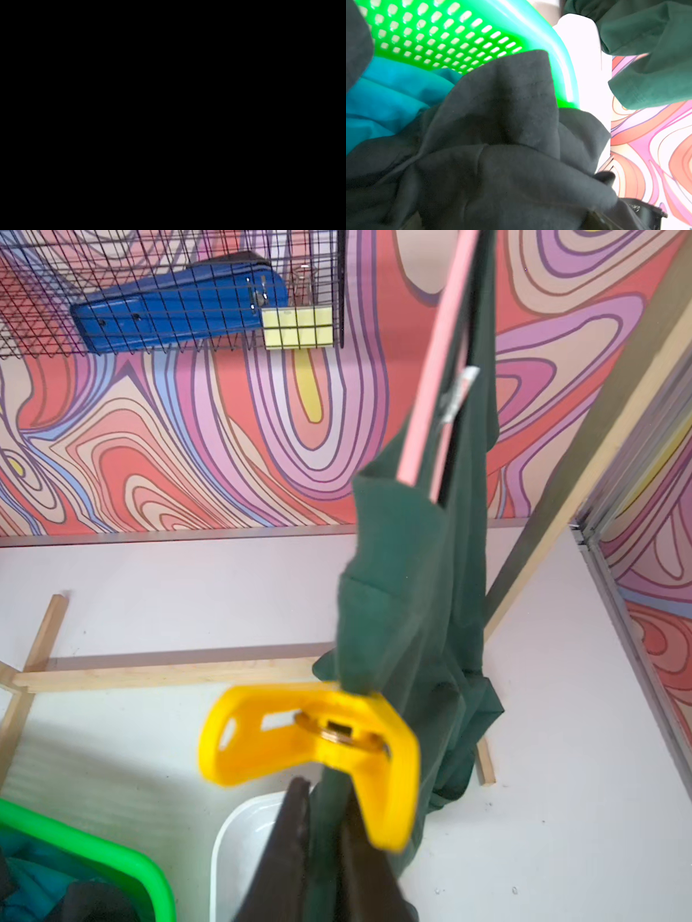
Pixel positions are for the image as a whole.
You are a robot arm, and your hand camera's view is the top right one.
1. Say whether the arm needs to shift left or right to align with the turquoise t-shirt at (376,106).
left
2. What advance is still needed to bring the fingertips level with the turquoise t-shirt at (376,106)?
20 millimetres
